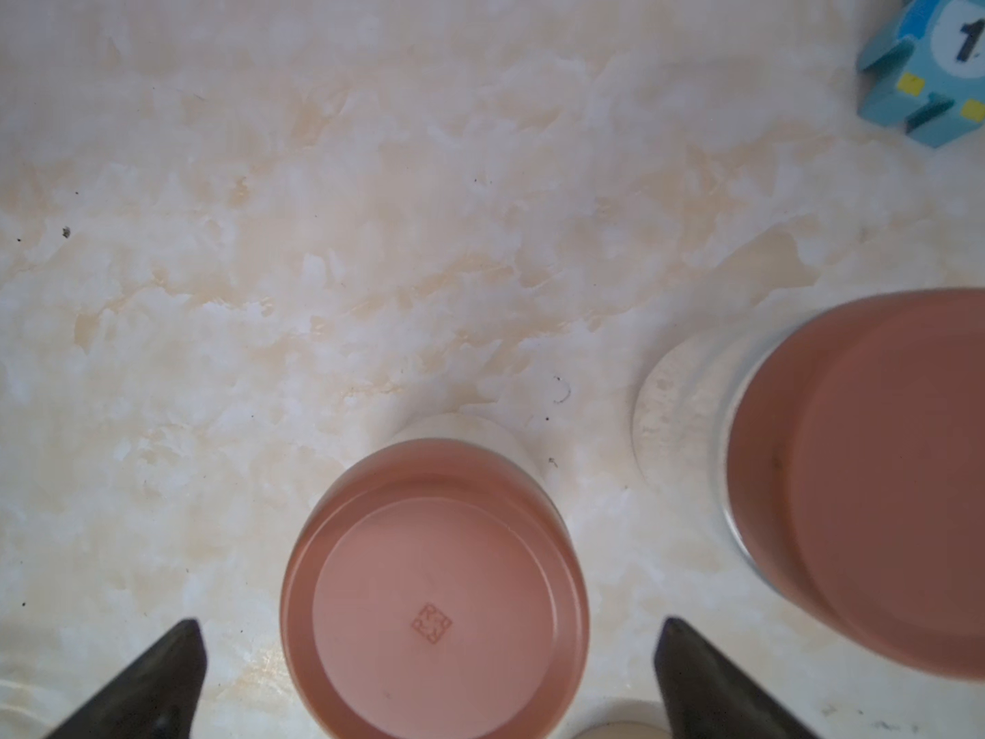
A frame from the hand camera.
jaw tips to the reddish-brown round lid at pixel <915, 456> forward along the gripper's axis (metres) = 0.024
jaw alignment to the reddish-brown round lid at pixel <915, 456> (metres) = 0.108 to the right, then 0.030 up
